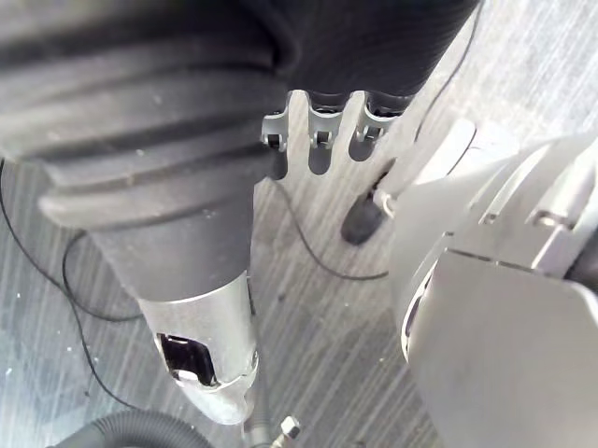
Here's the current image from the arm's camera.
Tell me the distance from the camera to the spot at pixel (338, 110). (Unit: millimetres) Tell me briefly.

150 millimeters or so.

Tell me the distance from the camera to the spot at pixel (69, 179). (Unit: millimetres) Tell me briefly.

41 millimeters or so.

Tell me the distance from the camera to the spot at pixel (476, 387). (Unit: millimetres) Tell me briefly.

94 millimeters or so.

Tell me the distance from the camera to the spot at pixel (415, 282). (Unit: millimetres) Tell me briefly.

165 millimeters or so.

